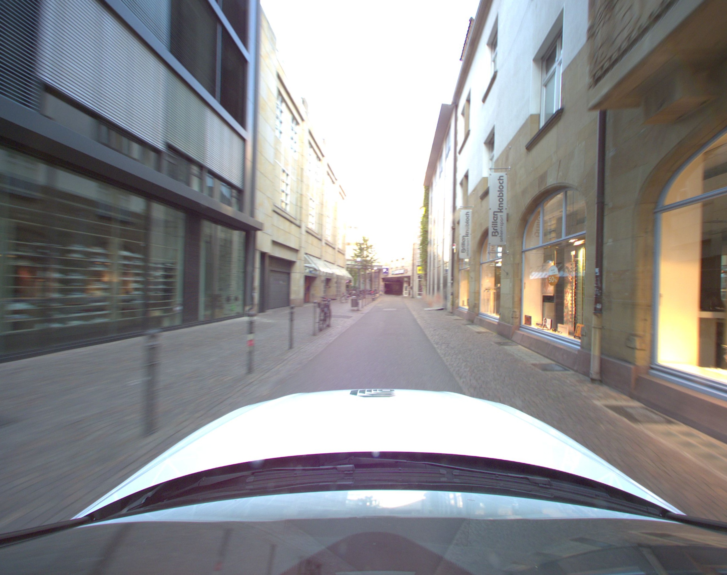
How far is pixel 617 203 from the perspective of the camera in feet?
13.4

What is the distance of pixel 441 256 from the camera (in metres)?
19.9

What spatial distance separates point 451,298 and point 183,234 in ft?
43.4

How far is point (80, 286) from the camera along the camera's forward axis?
5884 mm

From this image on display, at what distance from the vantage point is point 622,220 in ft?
13.1

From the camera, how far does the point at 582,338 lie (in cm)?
479

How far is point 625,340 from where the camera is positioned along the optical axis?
387cm

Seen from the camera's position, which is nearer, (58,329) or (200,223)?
(58,329)

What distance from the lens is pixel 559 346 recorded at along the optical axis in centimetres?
552

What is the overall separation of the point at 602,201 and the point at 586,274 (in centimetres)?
121

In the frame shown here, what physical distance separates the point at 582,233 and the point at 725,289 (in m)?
1.97

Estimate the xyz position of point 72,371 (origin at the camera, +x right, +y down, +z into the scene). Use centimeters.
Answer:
(-487, 139, 447)

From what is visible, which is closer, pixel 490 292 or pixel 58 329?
pixel 58 329

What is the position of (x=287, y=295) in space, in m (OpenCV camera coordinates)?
(-5.56, 0.65, 18.73)

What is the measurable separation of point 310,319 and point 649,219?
1129 cm

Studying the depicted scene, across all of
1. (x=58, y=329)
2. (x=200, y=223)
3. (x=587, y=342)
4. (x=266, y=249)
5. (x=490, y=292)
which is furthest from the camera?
(x=266, y=249)

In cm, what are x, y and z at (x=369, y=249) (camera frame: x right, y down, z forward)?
(18, -487, 3728)

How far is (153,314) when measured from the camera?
7607mm

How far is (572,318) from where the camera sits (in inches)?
227

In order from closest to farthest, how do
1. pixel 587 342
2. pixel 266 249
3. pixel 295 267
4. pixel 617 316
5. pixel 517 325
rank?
1. pixel 617 316
2. pixel 587 342
3. pixel 517 325
4. pixel 266 249
5. pixel 295 267

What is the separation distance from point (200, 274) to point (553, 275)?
34.1 feet

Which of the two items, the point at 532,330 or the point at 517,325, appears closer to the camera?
the point at 532,330

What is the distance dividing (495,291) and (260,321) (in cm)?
946
